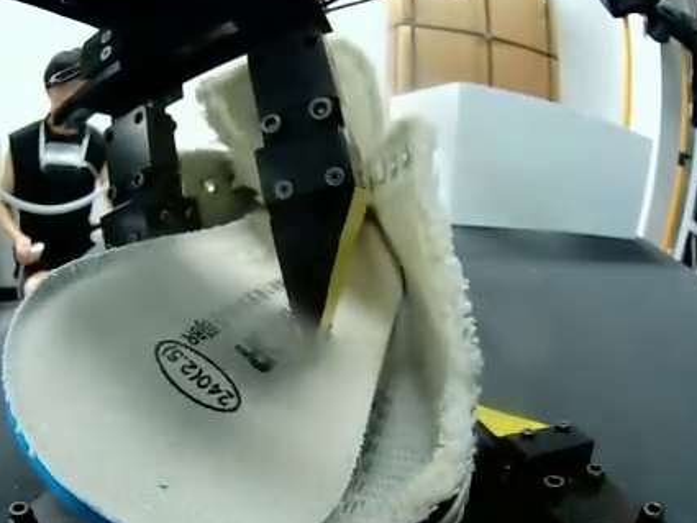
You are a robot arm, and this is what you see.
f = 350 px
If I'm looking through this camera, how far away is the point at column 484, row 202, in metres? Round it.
The depth is 0.33 m.
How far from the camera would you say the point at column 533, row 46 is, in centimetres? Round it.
It's about 121 cm away.
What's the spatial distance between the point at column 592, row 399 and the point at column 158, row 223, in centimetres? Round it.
They're about 18 cm apart.
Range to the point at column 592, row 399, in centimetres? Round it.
It's 12 cm away.
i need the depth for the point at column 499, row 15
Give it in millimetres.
Looks like 1154 mm.
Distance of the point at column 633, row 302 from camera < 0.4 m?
Yes.
